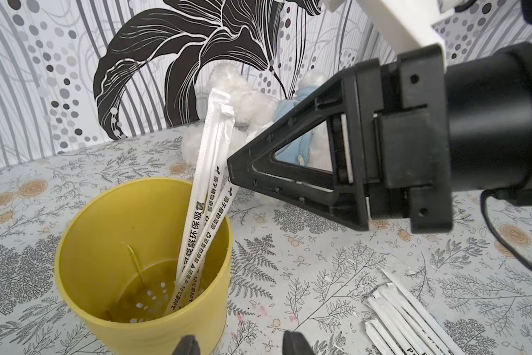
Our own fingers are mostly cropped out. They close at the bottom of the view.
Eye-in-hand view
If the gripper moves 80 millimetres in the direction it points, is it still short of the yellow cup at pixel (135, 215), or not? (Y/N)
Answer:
Y.
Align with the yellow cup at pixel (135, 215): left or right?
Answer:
Left.
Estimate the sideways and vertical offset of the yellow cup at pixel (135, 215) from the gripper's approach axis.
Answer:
Left: 90 millimetres; down: 38 millimetres.
